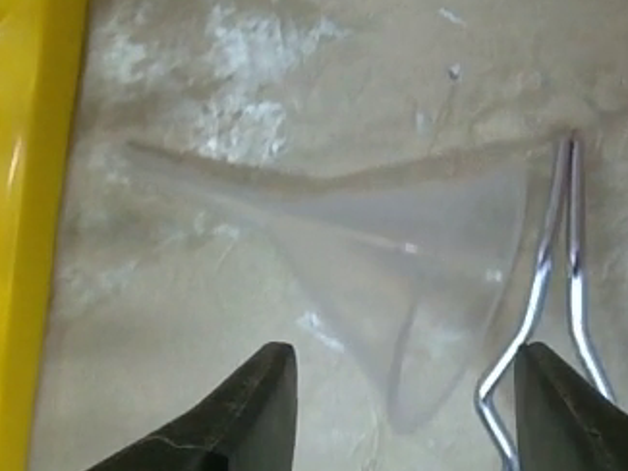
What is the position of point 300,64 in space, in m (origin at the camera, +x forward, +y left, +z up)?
(0.209, 0.003, 0.042)

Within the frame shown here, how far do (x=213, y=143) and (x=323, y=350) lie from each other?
6.2 centimetres

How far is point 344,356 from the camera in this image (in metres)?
0.226

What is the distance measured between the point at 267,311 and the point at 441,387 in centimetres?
5.1

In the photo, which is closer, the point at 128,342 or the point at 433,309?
the point at 433,309

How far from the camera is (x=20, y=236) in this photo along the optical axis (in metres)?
0.226

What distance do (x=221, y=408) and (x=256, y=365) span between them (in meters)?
0.018

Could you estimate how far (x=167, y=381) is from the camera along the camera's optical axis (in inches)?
9.54

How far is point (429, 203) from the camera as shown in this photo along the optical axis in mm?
209

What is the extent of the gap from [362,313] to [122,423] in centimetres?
8.1

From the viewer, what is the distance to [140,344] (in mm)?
241

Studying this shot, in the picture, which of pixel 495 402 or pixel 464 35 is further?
pixel 495 402

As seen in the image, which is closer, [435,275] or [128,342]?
[435,275]

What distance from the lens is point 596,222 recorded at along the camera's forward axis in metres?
0.199

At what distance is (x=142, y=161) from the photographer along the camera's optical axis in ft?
0.743

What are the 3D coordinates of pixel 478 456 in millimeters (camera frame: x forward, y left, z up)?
(224, -45, -61)

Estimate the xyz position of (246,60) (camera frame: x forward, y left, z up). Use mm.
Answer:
(212, 16, 43)

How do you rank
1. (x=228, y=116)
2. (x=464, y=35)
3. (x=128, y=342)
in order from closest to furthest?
(x=464, y=35) < (x=228, y=116) < (x=128, y=342)

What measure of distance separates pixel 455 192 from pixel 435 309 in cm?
3.2

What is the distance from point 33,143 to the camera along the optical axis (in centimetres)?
22.0

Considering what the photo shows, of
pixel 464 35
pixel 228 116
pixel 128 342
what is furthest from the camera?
pixel 128 342

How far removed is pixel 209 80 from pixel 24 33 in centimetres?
4.4

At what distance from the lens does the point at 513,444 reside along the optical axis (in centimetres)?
22.0
